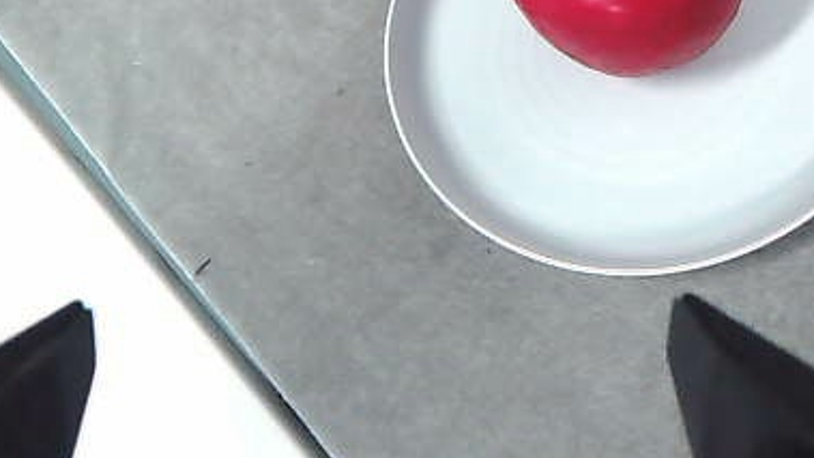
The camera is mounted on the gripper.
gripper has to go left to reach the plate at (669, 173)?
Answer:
No
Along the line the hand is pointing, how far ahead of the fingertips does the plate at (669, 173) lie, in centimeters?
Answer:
19.9 cm forward.
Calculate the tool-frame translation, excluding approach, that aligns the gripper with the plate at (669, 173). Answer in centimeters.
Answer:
9.9 cm right, 7.4 cm down.
